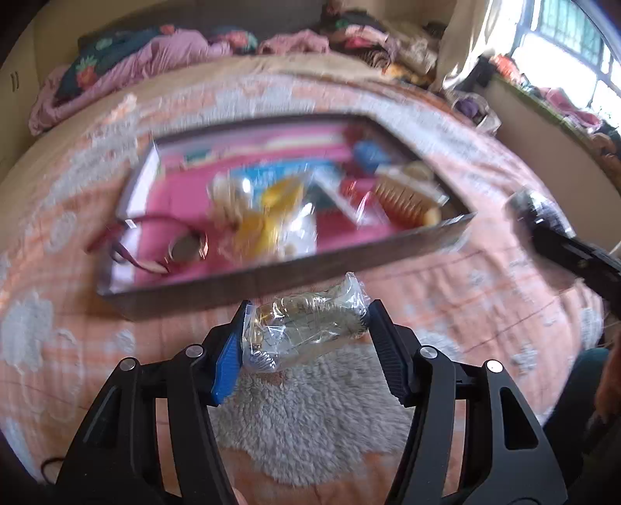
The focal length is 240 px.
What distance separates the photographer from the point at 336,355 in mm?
142

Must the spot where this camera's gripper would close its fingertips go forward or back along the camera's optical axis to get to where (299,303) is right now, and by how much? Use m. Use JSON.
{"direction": "back", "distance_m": 0.027}

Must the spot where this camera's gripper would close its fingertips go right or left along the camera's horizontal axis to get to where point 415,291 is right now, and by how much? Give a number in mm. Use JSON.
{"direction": "right", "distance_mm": 84}

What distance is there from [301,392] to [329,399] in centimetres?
1.8

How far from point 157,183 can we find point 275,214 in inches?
6.74

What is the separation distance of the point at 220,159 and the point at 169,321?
0.197 m

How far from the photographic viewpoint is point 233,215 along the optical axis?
17.4 centimetres

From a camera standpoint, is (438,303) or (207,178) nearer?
(438,303)

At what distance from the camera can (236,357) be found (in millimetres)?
85

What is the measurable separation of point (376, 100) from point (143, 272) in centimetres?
57.4

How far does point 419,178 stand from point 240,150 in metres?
0.212

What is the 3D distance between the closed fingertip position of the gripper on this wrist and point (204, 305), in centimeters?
7.2

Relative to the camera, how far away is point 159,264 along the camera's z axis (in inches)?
6.34

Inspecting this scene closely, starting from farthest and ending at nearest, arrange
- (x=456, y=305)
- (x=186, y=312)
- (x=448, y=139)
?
(x=448, y=139), (x=456, y=305), (x=186, y=312)

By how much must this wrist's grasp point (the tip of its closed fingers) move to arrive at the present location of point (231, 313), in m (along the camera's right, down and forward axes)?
(-0.052, 0.009, 0.019)

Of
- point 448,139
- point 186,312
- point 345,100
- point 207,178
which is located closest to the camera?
point 186,312

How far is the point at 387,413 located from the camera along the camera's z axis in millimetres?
119

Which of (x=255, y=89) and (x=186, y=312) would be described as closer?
(x=186, y=312)

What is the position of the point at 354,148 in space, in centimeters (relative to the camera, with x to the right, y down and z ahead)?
(5.0, -11.2, 25.3)

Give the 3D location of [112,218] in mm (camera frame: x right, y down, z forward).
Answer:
(-211, -31, 191)

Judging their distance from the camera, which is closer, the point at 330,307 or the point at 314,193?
the point at 330,307

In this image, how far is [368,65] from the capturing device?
1149mm

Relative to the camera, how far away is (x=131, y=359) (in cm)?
6.2

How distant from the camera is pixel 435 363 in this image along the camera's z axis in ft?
0.218

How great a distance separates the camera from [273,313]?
0.098m

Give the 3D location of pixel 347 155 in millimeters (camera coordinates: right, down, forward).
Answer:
(47, -114, 280)
